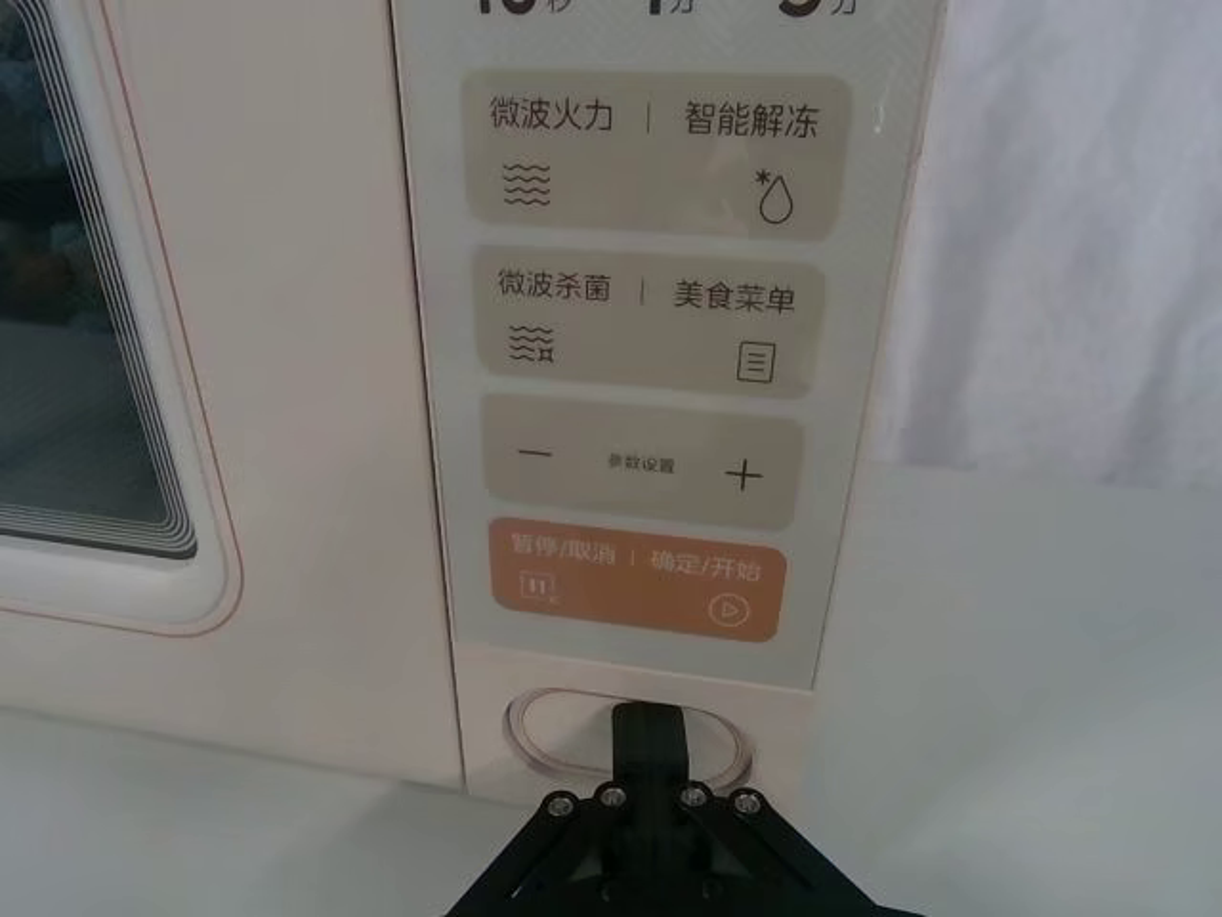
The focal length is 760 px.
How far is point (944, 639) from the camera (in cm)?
26.9
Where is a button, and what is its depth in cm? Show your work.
Pixel: (652, 463)
Edge pixels: (483, 448), (799, 476)
Size in pixels = sqrt((799 - 483)**2 + (476 - 448)**2) = 317 px
True size ~ 5.8 cm
Depth = focal length * true size / size in pixels = 760 * 5.8 / 317 = 13.9 cm
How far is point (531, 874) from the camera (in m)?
0.124
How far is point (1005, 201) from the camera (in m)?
0.396
